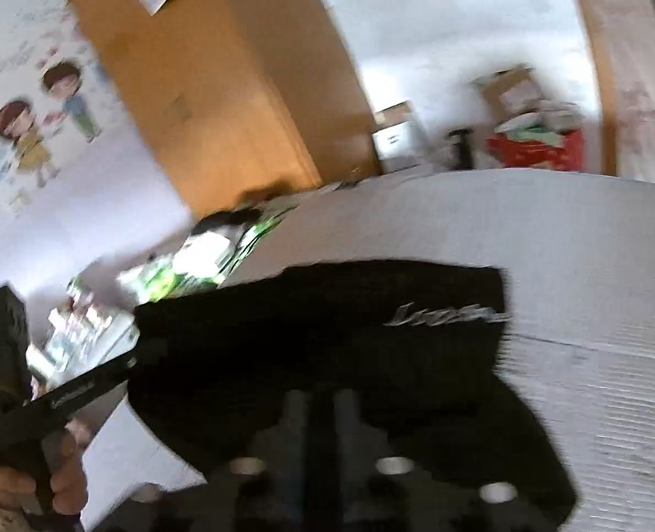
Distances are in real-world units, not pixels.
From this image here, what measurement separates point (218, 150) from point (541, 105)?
1137 mm

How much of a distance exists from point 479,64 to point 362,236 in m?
1.05

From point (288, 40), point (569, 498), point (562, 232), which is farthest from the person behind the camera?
point (288, 40)

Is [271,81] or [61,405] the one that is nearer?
[61,405]

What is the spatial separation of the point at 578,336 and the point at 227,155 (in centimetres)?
121.3

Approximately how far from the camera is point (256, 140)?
3.489ft

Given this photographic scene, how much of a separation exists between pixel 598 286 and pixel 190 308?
349 mm

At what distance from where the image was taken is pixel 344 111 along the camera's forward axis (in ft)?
3.95

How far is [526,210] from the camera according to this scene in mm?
360

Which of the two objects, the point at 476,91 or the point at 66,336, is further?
the point at 476,91

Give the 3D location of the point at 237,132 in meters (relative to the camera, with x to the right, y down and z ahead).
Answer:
(-0.304, -0.466, 1.073)

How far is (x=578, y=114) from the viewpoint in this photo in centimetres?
78.9

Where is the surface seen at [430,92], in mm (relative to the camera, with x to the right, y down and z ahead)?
(411, -713, 1194)

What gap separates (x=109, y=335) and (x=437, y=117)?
1.45 meters

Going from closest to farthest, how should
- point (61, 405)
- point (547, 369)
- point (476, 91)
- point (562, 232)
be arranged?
point (61, 405) < point (547, 369) < point (562, 232) < point (476, 91)

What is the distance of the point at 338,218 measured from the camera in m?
0.52

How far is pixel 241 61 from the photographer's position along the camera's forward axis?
0.87 m

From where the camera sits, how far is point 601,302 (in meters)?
0.22

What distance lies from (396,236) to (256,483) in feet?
1.23

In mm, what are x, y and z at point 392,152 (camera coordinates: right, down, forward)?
(266, -475, 1322)

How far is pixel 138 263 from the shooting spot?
1.39 m

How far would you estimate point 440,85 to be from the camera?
1.15m

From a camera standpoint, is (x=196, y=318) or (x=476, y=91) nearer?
(x=196, y=318)
